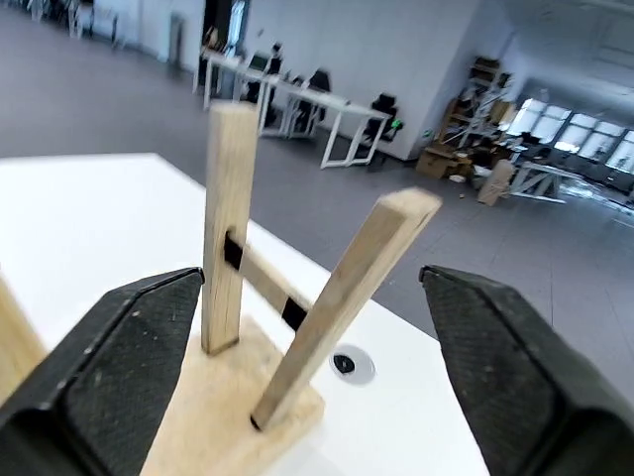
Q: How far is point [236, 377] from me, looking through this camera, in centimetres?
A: Approximately 28.3 centimetres
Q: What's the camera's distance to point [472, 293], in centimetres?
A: Approximately 7.3 centimetres
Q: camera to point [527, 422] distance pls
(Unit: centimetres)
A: Approximately 5.5 centimetres
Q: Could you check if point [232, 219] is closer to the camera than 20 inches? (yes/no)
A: Yes
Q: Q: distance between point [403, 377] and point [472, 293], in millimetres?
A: Approximately 332 millimetres
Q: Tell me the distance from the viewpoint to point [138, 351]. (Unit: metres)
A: Approximately 0.065 metres
